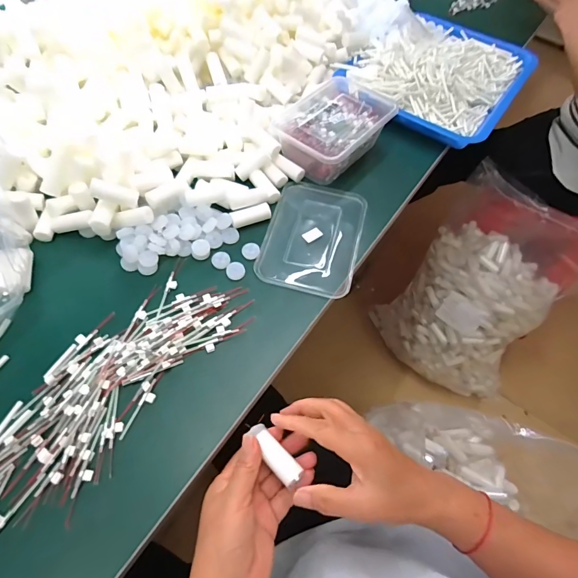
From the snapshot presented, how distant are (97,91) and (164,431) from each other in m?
0.446

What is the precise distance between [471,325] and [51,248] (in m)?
0.867

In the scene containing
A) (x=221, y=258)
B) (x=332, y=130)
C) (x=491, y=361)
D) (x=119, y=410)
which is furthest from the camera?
(x=491, y=361)

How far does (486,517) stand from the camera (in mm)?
310

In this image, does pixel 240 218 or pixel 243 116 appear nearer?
pixel 240 218

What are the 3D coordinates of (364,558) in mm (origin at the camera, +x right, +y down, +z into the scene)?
(64, 231, 328)

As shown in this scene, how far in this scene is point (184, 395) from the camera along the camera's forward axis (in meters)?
0.370

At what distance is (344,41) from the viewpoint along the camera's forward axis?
25.28 inches

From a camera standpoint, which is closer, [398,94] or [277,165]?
[277,165]

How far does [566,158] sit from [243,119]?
2.467ft

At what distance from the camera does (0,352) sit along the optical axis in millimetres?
377

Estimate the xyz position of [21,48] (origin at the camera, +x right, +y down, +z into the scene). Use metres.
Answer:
(-0.403, -0.363, 0.577)

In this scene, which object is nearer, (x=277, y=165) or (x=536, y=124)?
(x=277, y=165)

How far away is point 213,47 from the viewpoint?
0.591m

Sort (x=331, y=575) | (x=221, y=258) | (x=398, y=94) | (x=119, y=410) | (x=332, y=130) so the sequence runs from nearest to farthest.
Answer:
(x=331, y=575), (x=119, y=410), (x=221, y=258), (x=332, y=130), (x=398, y=94)

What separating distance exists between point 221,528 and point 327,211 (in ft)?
1.206

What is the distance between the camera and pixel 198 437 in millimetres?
353

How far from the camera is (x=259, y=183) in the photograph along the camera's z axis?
512 mm

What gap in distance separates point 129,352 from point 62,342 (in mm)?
71

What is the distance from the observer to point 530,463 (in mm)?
627

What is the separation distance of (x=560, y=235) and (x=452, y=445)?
1.595ft

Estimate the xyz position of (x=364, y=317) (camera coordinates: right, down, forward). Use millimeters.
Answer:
(238, 91, 1219)

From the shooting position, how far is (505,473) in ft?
2.203
